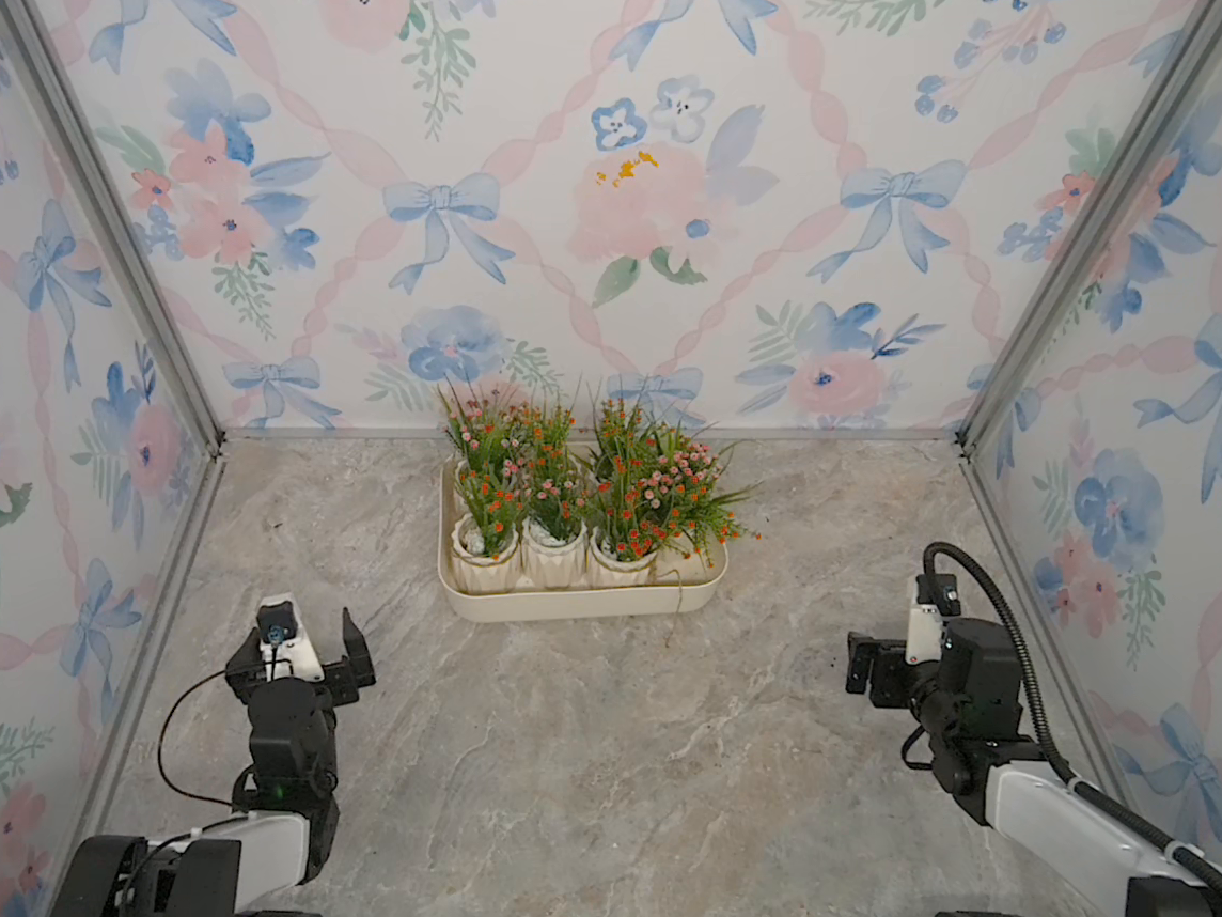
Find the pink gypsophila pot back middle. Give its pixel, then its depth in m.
(557, 531), 1.031 m
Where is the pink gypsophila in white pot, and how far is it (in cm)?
(484, 432), 100.1 cm
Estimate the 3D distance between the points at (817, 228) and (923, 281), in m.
0.18
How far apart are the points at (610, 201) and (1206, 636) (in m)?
0.81
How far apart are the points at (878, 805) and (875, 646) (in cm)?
19.4
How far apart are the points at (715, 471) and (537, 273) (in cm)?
35.4
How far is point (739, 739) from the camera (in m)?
0.93
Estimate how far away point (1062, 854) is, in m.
0.56
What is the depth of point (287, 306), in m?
1.09
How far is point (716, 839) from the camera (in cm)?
85.8
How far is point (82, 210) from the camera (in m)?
0.94
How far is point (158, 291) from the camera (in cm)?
106.1
